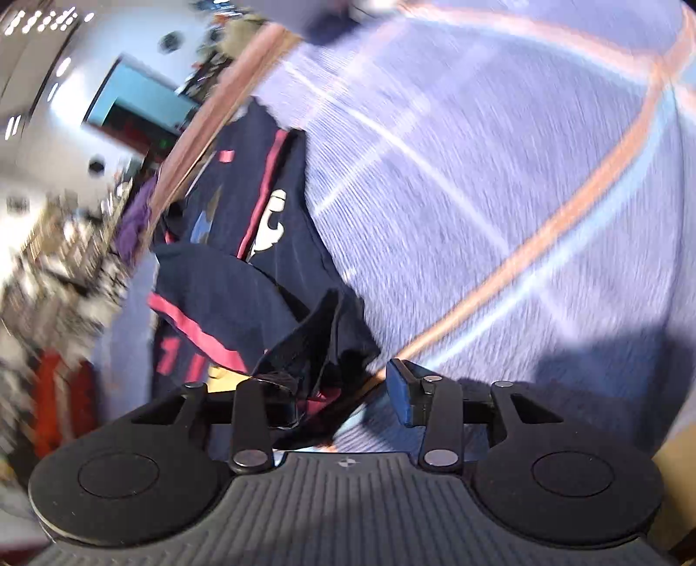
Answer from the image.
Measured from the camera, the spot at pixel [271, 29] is 95.7 centimetres away.
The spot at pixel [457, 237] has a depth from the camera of 17.2 centimetres.
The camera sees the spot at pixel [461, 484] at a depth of 4.7 centimetres.
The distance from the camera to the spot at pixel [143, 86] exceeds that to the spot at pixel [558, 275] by 329.1 centimetres.
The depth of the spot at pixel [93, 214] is 380.8 centimetres.
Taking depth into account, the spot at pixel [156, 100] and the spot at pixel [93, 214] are 201.0 centimetres apart.
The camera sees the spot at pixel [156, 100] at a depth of 366.4 centimetres.
